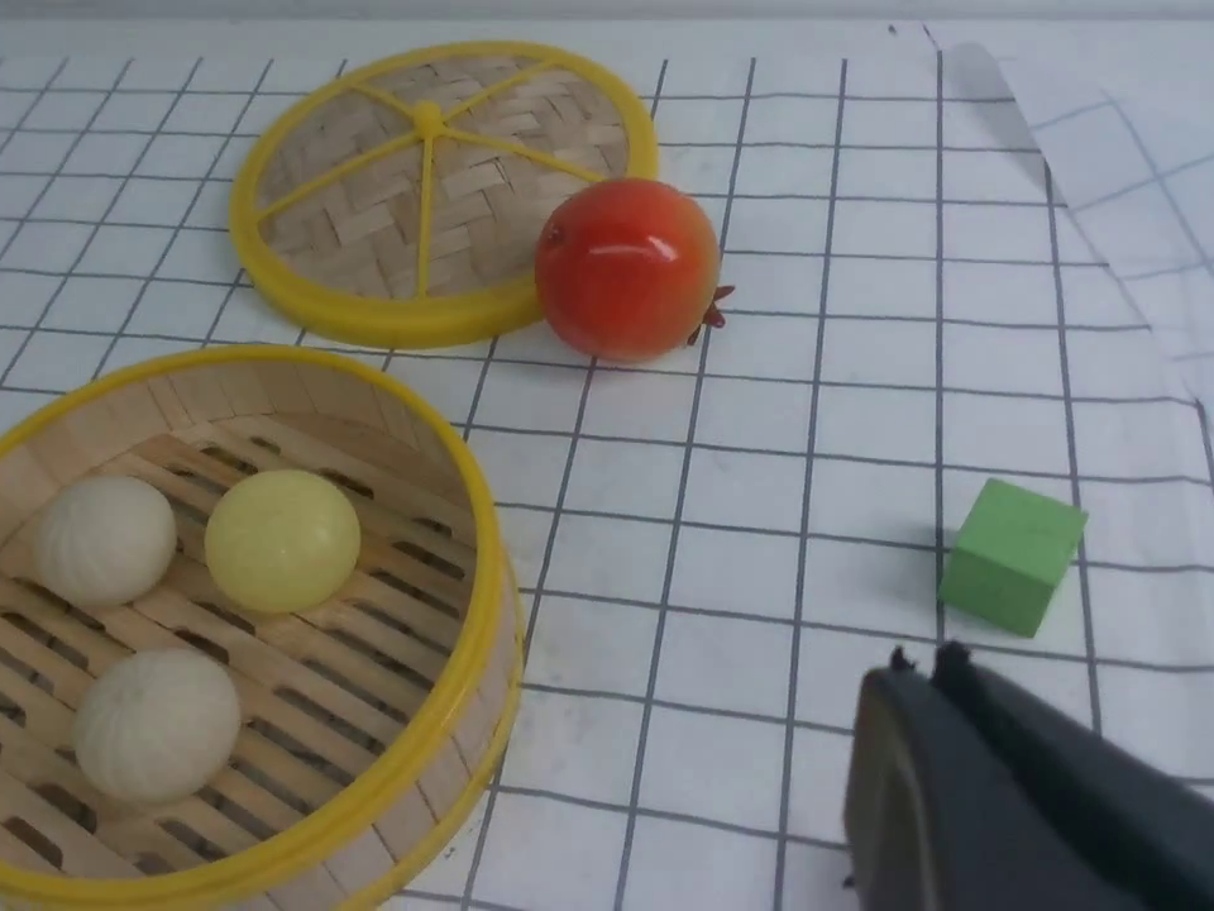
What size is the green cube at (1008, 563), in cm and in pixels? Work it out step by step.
Real size ≈ 4.7 cm
Opposite edges: (983, 621), (1038, 494)
Apparent size = sqrt((1038 - 983)^2 + (621 - 494)^2) = 138 px
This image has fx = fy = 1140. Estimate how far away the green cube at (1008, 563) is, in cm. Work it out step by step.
Depth = focal length * real size / apparent size = 1140 * 4.7 / 138 = 38.8 cm
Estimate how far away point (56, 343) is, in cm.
58.8
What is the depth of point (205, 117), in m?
0.696
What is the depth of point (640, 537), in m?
0.451
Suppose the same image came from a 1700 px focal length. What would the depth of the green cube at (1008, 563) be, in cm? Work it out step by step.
Depth = focal length * real size / apparent size = 1700 * 4.7 / 138 = 57.9 cm
